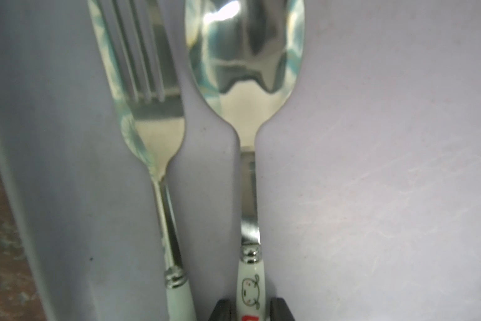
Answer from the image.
Prompt: How far must the end effector move forward until its tips are level with the spoon at [246, 65]?
Response: approx. 2.0 cm

Prompt: how far left or right do the fingers have to go to be in line with the fork at [144, 114]
Response: left 3.8 cm

Prompt: Give the horizontal offset in the image from the fingertips to the lilac tray at [405, 195].
Response: right 6.7 cm

Prompt: What left/right and up/down correction puts the spoon at [246, 65] dead ahead of the jaws?
Response: left 0.1 cm, up 9.0 cm

Prompt: Along the approach vector, what's the offset from the TCP to the lilac tray at [405, 195]?
Response: approx. 1.7 cm

Prompt: In the tool frame, what's the up-or-down component of the offset to the fork at [144, 114] from the tool axis?
Response: up 7.6 cm

